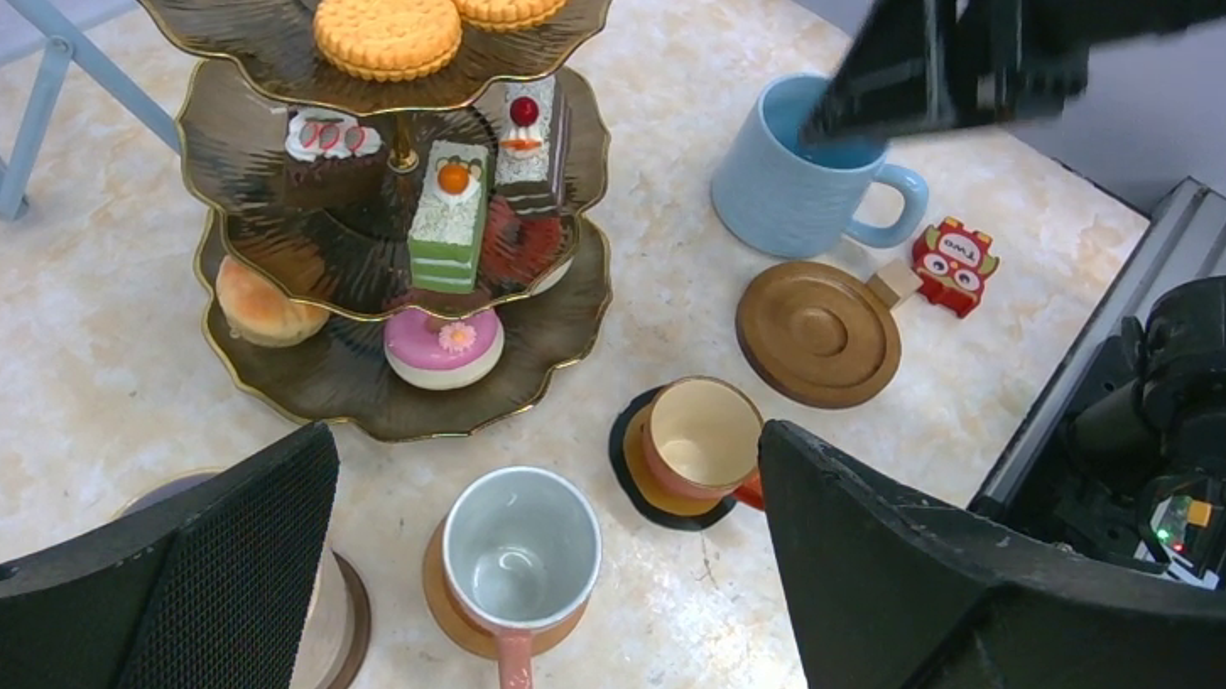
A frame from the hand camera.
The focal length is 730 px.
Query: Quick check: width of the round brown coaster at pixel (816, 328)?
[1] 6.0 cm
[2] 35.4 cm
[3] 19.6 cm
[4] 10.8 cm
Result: 4
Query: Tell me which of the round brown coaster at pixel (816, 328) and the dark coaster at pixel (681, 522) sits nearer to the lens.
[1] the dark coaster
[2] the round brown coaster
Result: 1
